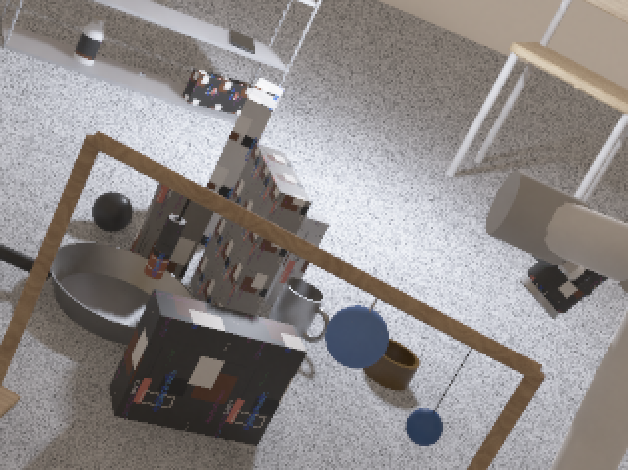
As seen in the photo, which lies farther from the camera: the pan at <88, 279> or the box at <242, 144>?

the box

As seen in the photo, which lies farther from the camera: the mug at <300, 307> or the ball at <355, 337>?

the mug

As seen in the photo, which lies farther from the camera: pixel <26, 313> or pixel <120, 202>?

pixel <120, 202>

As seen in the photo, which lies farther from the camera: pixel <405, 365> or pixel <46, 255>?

pixel <405, 365>

